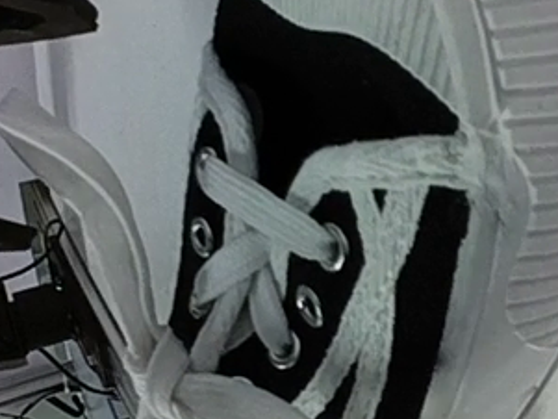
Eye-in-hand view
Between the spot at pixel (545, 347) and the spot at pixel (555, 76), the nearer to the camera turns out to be the spot at pixel (555, 76).
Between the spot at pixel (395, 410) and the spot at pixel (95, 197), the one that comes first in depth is the spot at pixel (395, 410).
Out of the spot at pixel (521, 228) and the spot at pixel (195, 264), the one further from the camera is the spot at pixel (195, 264).
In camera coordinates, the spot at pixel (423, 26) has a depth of 86 mm.
